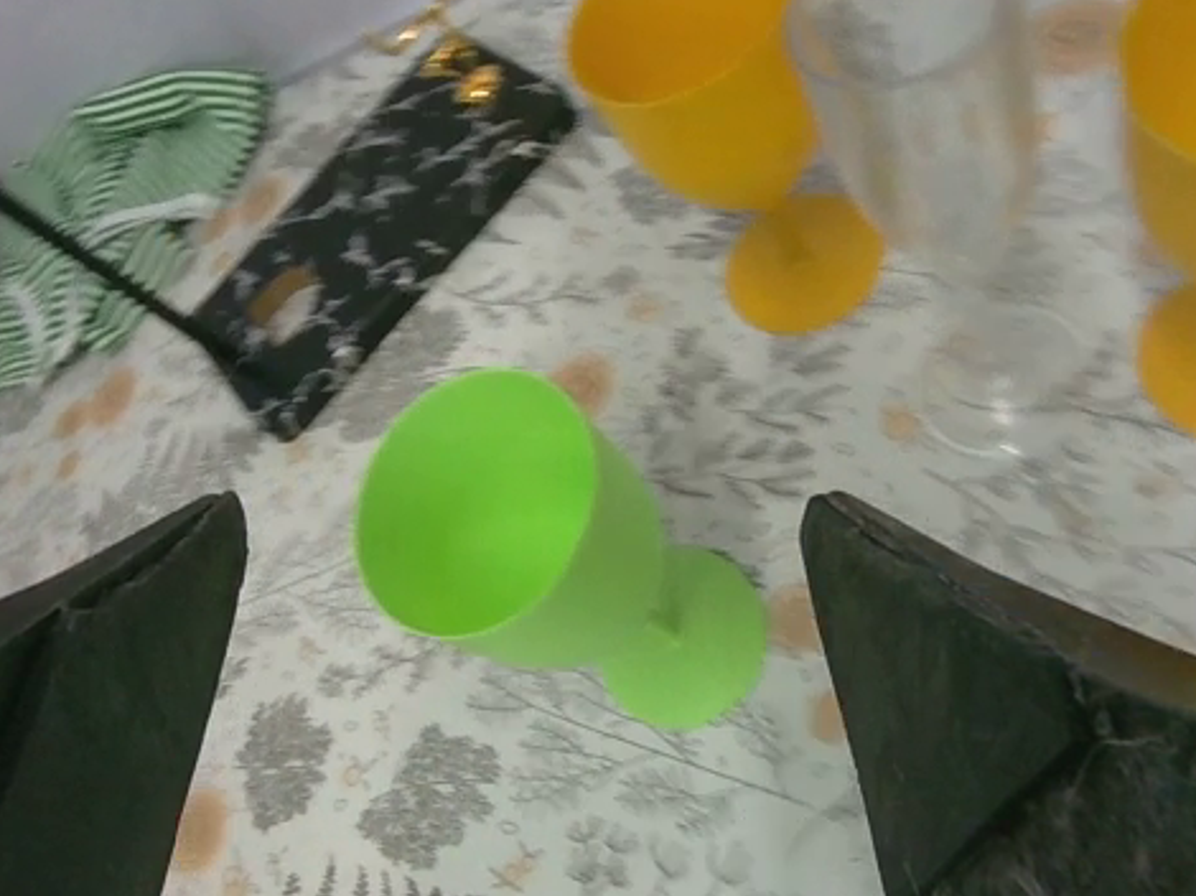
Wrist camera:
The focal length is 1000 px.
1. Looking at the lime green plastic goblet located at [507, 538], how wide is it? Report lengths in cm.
About 7.1 cm
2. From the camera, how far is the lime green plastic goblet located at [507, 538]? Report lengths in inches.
About 13.6 in
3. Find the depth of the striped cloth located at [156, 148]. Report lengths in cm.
About 78.2 cm
